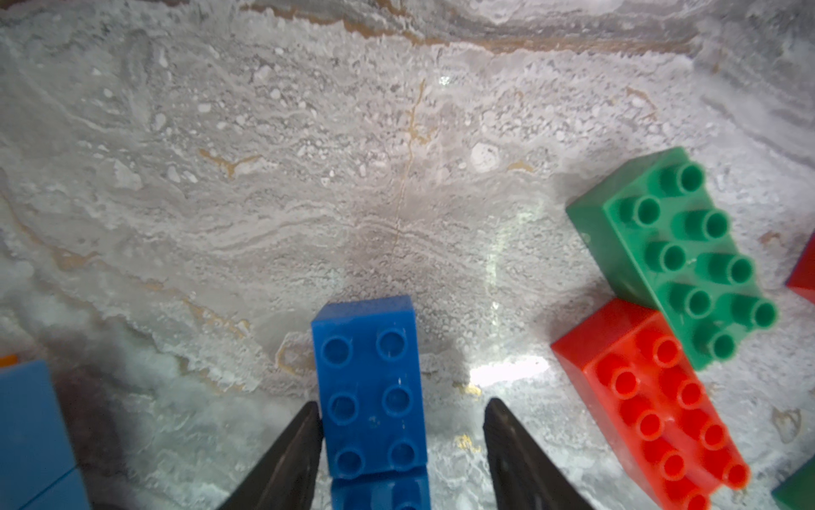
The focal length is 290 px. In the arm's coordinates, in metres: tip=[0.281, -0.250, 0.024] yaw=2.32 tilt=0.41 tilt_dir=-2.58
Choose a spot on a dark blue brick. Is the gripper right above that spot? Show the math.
Dark blue brick: at (369, 388)
Where the gripper would land: (404, 412)
Error right in the picture ≈ -0.011 m
Error up in the picture ≈ 0.012 m
Picture right, in the arm's axes = (cos(yaw), sin(yaw)) = (cos(2.32), sin(2.32)) = (-0.681, 0.732)
Picture up, in the arm's axes = (-sin(yaw), cos(yaw)) = (-0.732, -0.681)
Move = error right × picture right + error up × picture up = -0.011 × (-0.681, 0.732) + 0.012 × (-0.732, -0.681) = (-0.001, -0.016) m
Goal = tip + move = (0.281, -0.250) + (-0.001, -0.016) = (0.280, -0.266) m
Distance to move = √((-0.001)² + (-0.016)²) = 0.016 m
Lined up (within 0.02 m)? 0.016 < 0.02, so yes
